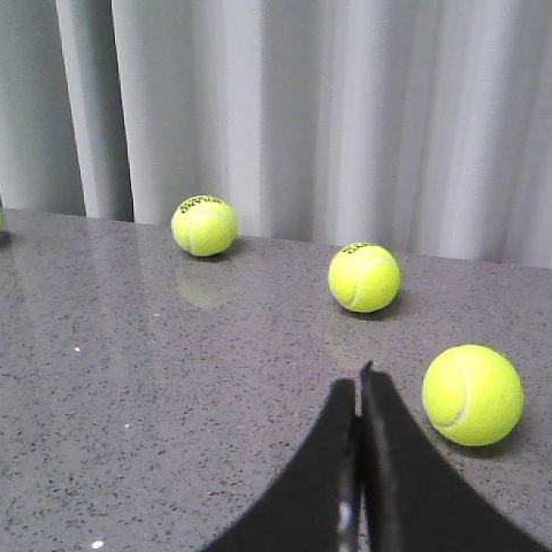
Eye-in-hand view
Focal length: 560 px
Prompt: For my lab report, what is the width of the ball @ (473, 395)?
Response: 6.5 cm.

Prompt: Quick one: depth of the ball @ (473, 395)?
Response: 35.6 cm.

